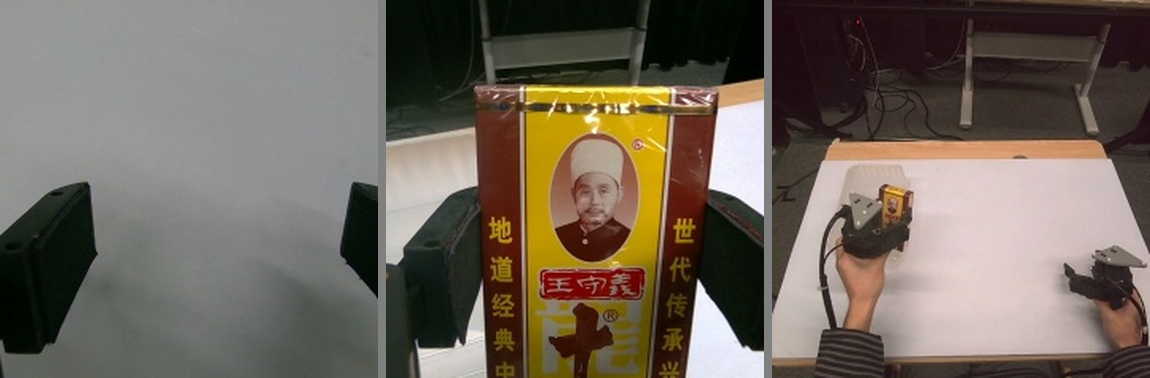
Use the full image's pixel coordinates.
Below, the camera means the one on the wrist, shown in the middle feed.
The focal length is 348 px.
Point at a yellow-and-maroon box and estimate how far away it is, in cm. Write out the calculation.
Location: (594, 239)
Opposite edges: (484, 233), (700, 233)
Apparent size = 700 - 484 = 216 px
True size ≈ 5.4 cm
Distance from the camera = focal length * true size / apparent size = 348 * 5.4 / 216 = 8.7 cm
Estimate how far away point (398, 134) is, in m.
1.532
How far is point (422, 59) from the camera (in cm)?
134.7
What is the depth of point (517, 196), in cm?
8.4
